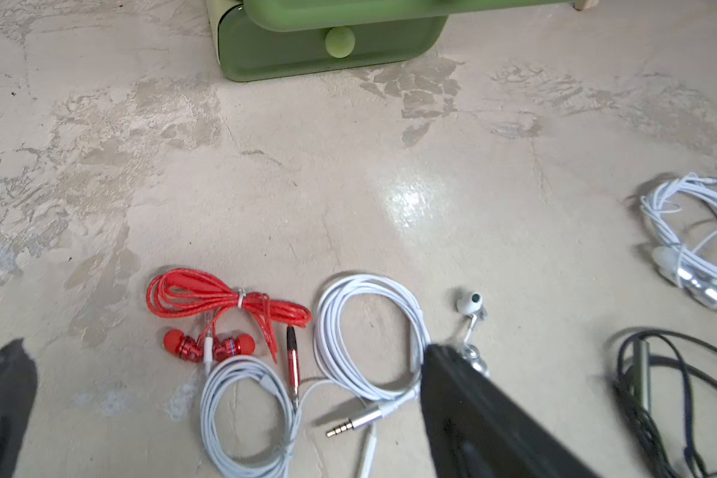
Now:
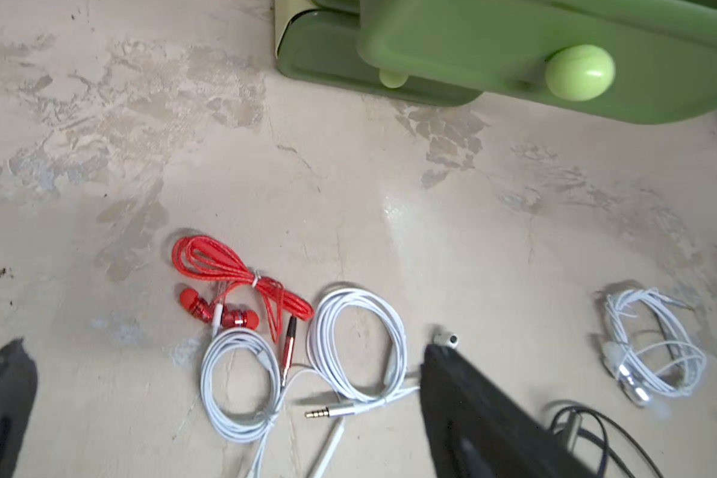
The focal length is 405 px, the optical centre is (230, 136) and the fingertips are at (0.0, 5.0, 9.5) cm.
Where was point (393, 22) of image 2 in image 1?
out of view
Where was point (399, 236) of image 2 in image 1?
[391, 205]
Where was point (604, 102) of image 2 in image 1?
out of view
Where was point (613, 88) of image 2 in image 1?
out of view
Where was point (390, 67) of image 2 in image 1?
[296, 25]
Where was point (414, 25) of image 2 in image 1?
out of view
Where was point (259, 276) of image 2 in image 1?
[244, 294]
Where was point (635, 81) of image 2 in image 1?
out of view
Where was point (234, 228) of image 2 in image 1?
[212, 252]
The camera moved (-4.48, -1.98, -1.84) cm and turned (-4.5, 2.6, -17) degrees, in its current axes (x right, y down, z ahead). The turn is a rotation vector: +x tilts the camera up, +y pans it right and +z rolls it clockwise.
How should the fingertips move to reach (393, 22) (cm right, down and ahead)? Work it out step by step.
Match in image 1: out of view, so can't triangulate
Estimated depth ≈ 17.6 cm
Right of the camera ≈ 7.1 cm
Down from the camera ≈ -4.7 cm
Offset = (right, down, depth) - fingertips = (7.1, -4.7, 17.6) - (0.0, 5.0, 9.5) = (7.1, -9.7, 8.1) cm
If I closed now, would that point be between the fingertips? no
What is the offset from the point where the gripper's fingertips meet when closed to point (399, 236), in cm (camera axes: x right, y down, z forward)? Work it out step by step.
Match in image 1: (391, 205)
Lens distortion: small
Without the rotation = (391, 205) rotated by (4.5, -2.6, 17) degrees = (347, 212)
Parallax in x = 347 - 399 = -52 px
Pixels from centre = 347 - 230 = 117 px
Depth = (focal length * move right - pixels from centre * move ahead) / parallax = (405 * (-4.48) - 117 * (-1.84)) / (-52) = (-1814.4 - (-215.28)) / (-52) = -1599.12 / (-52) = 30.8 cm
Right of the camera ≈ 12.9 cm
Down from the camera ≈ 7.2 cm
Offset = (right, down, depth) - fingertips = (12.9, 7.2, 30.8) - (0.0, 5.0, 9.5) = (12.9, 2.2, 21.3) cm
If I closed now, would that point be between the fingertips? no
